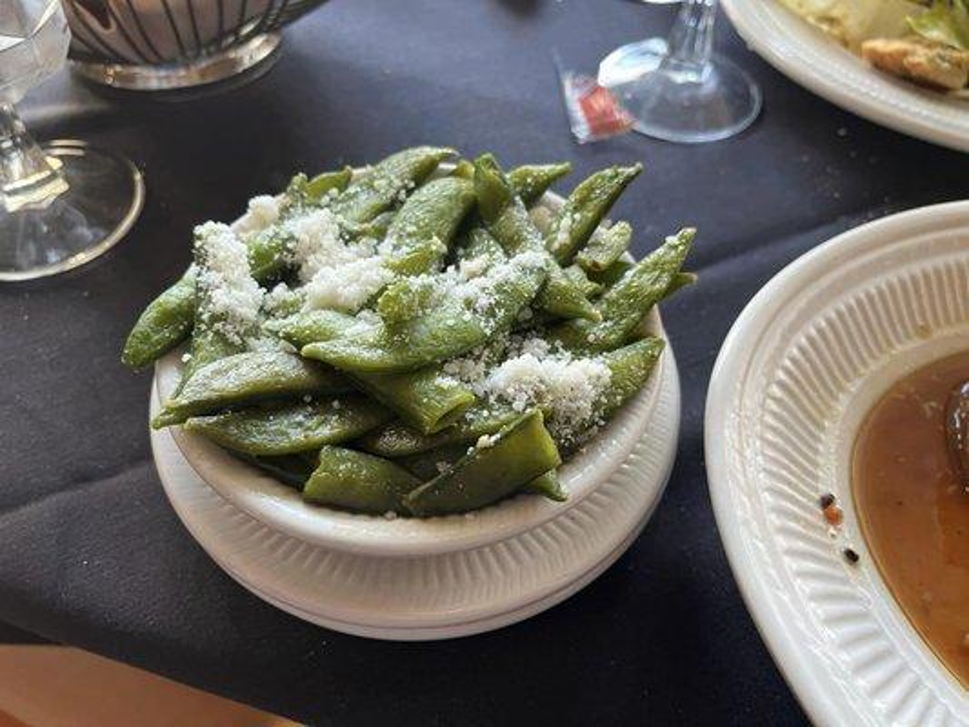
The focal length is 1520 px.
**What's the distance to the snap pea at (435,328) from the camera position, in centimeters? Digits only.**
42.1

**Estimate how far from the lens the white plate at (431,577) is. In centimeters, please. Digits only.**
42.4

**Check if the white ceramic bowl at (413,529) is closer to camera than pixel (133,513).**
yes

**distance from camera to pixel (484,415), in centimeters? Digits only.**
41.3

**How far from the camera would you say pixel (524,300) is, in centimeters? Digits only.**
43.9

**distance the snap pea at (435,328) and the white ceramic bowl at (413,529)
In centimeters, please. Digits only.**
5.8

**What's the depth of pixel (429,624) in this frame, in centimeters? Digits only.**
41.4

